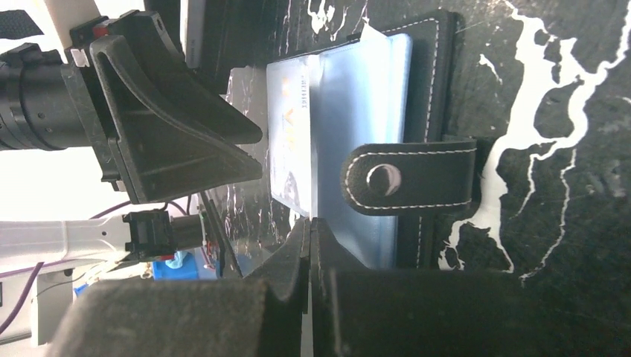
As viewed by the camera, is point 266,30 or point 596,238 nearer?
point 596,238

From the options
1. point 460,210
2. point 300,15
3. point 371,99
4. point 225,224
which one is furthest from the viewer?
point 225,224

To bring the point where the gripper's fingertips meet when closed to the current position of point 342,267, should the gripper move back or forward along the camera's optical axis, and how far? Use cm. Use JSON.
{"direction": "back", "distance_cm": 6.5}

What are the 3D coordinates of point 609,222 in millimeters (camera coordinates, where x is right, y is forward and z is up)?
(69, 75, -10)

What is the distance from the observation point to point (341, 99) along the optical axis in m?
0.157

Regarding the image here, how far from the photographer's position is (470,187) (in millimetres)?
100

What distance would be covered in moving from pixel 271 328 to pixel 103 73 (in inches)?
6.73

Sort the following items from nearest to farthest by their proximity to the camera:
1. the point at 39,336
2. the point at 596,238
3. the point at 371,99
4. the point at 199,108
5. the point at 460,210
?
the point at 596,238, the point at 460,210, the point at 371,99, the point at 199,108, the point at 39,336

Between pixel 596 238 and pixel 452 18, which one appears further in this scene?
pixel 452 18

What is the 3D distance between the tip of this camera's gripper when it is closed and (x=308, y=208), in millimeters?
46

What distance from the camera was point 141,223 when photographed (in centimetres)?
52.4

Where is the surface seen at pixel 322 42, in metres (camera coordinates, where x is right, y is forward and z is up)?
(0.004, 0.178, 0.077)

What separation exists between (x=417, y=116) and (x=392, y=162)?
0.031 meters

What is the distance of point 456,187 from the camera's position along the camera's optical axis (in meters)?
0.099

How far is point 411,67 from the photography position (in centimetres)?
12.1

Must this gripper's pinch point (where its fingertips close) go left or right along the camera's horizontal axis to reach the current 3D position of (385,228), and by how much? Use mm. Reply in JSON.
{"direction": "right", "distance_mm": 32}

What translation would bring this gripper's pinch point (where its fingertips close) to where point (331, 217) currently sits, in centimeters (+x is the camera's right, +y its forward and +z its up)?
(1.0, 2.9, -0.1)

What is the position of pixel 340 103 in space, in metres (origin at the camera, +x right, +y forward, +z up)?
(0.012, 0.158, 0.039)

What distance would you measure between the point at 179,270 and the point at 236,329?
0.994m

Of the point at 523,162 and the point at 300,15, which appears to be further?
the point at 300,15

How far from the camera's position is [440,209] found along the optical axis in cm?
10.0

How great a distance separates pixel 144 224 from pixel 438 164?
538mm

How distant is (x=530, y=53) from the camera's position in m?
0.085

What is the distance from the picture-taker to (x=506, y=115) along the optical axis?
0.093 metres

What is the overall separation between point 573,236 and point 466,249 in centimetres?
3.3

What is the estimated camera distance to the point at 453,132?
0.110m

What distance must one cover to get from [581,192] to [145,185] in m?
0.207
